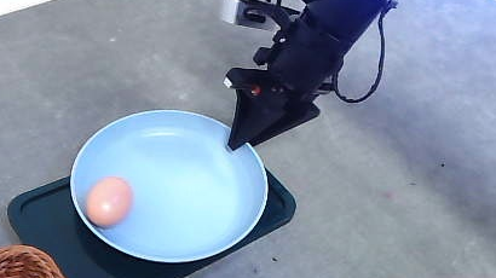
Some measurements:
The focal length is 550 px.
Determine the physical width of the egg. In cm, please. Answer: 4.5
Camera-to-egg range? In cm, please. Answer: 53.6
